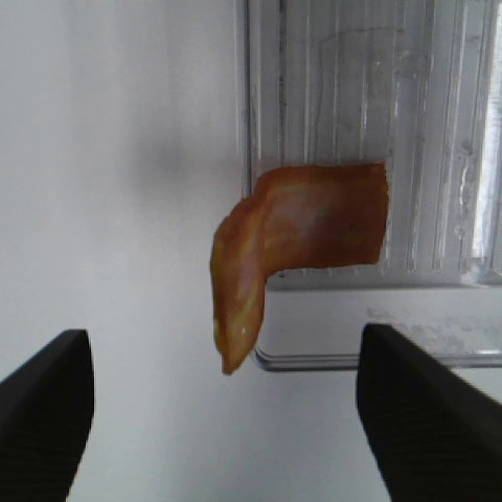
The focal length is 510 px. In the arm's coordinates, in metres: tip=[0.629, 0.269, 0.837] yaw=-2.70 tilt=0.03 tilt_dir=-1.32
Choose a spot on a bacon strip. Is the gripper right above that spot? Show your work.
Bacon strip: pixel (309, 224)
Going straight down, the gripper lands at: (221, 328)
Error right in the picture ~ 0.038 m
Error up in the picture ~ 0.003 m
Picture right, in the arm's axes = (cos(yaw), sin(yaw)) = (cos(-2.70), sin(-2.70)) = (-0.904, -0.427)
Picture up, in the arm's axes = (-sin(yaw), cos(yaw)) = (0.427, -0.904)
Move = error right * picture right + error up * picture up = 0.038 * (-0.904, -0.427) + 0.003 * (0.427, -0.904) = (-0.033, -0.019) m
Goal = tip + move = (0.629, 0.269) + (-0.033, -0.019) = (0.596, 0.250) m
Length of the move = sqrt((-0.033)**2 + (-0.019)**2) = 0.038 m
Lined up (within 0.02 m)? 0.038 >= 0.02, so no
